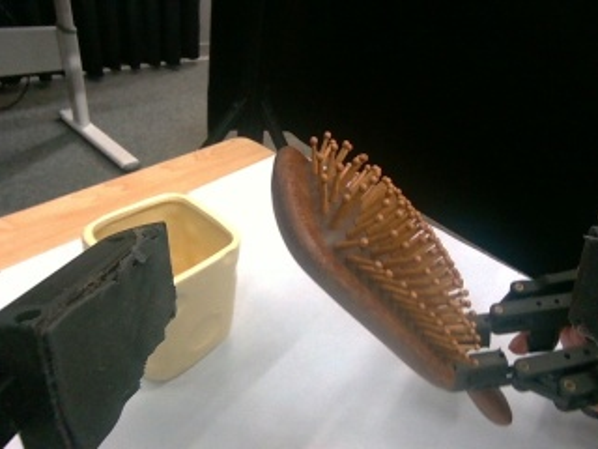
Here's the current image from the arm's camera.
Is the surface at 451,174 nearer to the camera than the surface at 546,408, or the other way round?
The surface at 546,408
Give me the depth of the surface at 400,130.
Around 1.249 m
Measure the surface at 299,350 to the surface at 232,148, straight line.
Around 0.382 m
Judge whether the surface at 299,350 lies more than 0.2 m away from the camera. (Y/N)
Y
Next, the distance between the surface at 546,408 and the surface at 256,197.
Around 0.387 m
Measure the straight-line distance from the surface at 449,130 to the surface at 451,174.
Around 0.133 m
